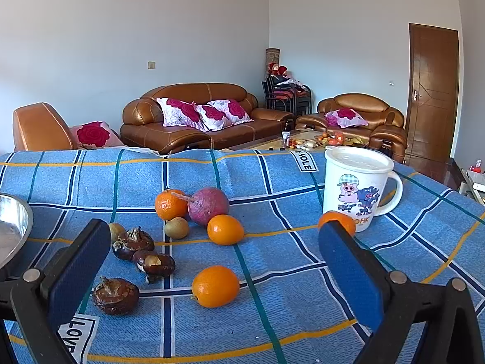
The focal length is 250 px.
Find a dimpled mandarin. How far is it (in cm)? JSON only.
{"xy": [171, 204], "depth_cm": 31.2}
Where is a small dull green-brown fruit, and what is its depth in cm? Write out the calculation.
Pixel: (177, 228)
Edge pixels: (164, 233), (188, 224)
Size in pixels = sqrt((188 - 164)**2 + (233 - 224)**2) = 26 px
True size ~ 3.0 cm
Depth = focal length * true size / size in pixels = 250 * 3.0 / 26 = 28.8 cm
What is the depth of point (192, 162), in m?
0.40
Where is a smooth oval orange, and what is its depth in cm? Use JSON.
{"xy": [215, 286], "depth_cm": 18.6}
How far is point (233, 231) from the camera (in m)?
0.27
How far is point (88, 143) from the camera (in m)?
1.78
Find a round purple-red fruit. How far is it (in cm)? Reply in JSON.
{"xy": [209, 205], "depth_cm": 29.7}
